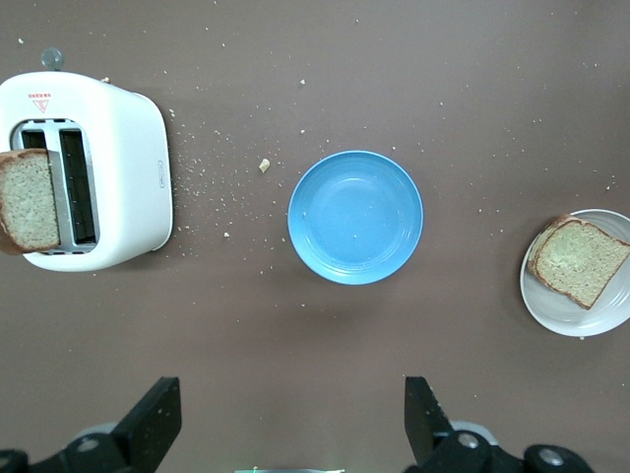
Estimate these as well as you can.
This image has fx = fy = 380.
Camera-to-empty blue plate at pixel x=354, y=217 range? Report lengths in cm.
Answer:
Its depth is about 57.7 cm.
Work out which of the spot at x=199, y=311 and the spot at x=47, y=264 is closer to the camera.
Answer:
I'd say the spot at x=47, y=264.
hey which is further back, the spot at x=434, y=148 or the toaster at pixel x=129, y=167
Answer:
Looks like the spot at x=434, y=148.
Estimate depth: the spot at x=142, y=220. Report lengths in cm.
Answer:
It's 48.1 cm away.
Quick one: depth of the spot at x=281, y=334? Report lengths in cm.
Answer:
Roughly 62.0 cm.
Tell me how far it is between the empty blue plate at pixel x=354, y=217 and the toaster at pixel x=129, y=167. Report lengths in cm.
Answer:
About 31.1 cm.
What's the distance to the spot at x=396, y=411 from the camera position? Report lengths in cm.
Answer:
63.9 cm, roughly.
